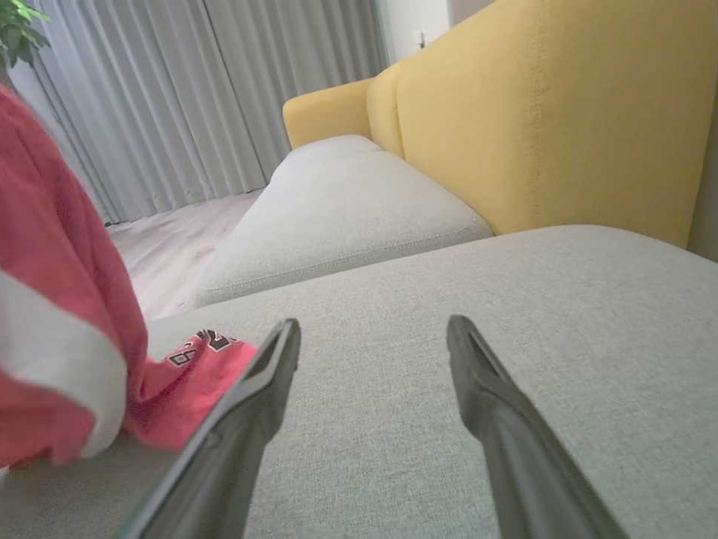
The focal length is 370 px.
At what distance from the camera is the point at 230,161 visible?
144.96 inches

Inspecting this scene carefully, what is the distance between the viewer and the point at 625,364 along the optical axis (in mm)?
227

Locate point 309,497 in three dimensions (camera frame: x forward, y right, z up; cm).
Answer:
(19.1, -2.7, -12.4)

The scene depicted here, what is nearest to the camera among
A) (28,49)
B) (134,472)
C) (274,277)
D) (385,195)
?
(134,472)

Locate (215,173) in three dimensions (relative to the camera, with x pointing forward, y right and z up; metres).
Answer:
(3.710, -1.402, 0.932)

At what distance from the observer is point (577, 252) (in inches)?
15.26

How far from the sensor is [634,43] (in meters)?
0.49

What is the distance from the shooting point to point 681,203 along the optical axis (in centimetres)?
58.2

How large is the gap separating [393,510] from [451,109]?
0.84m

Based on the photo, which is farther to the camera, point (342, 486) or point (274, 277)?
point (274, 277)

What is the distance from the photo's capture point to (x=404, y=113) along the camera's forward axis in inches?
56.30

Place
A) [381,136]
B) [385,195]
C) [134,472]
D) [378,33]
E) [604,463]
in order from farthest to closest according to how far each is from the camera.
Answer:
1. [378,33]
2. [381,136]
3. [385,195]
4. [134,472]
5. [604,463]

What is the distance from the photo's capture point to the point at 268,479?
20.4 cm

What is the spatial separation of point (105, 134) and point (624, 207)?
4.15m

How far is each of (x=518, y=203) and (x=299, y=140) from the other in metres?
2.49

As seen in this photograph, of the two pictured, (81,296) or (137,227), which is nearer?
(81,296)

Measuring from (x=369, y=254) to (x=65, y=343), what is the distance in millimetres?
477

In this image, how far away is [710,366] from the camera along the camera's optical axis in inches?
8.42

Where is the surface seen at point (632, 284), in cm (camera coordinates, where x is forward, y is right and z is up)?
(30.9, 23.7, -1.3)

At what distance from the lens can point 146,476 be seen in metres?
0.22

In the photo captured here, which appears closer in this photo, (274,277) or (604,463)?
(604,463)

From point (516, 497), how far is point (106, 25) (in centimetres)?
431.5

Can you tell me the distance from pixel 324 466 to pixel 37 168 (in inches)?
8.50
